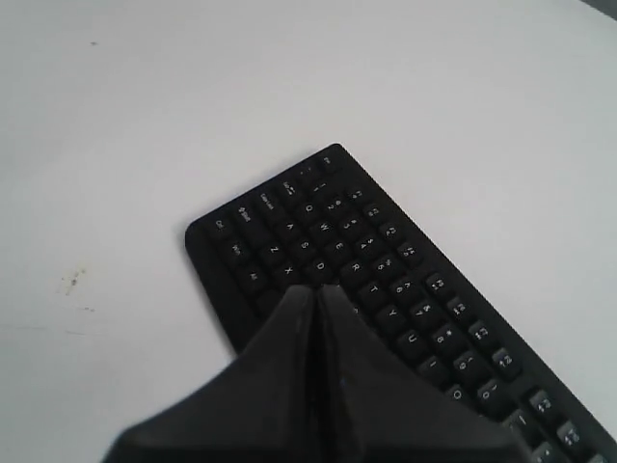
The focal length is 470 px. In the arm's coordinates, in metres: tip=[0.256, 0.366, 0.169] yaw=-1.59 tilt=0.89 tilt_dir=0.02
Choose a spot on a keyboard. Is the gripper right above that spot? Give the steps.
Keyboard: at (318, 226)
Where the gripper would land: (313, 430)
Gap right in the image ≈ 0.004 m
Gap up in the image ≈ 0.128 m
Image right, in the arm's axes = (cos(yaw), sin(yaw)) = (cos(-1.59), sin(-1.59)) = (-0.019, -1.000)
Image up, in the arm's axes = (-sin(yaw), cos(yaw)) = (1.000, -0.019)
Move = gap right · image right + gap up · image up = 0.004 · (-0.019, -1.000) + 0.128 · (1.000, -0.019) = (0.128, -0.006) m
New position = tip + move = (0.256, 0.366) + (0.128, -0.006) = (0.384, 0.360) m
Length of the move = √(0.128² + (-0.006)²) = 0.128 m
Lined up (within 0.02 m)? 0.128 ≥ 0.02, so no
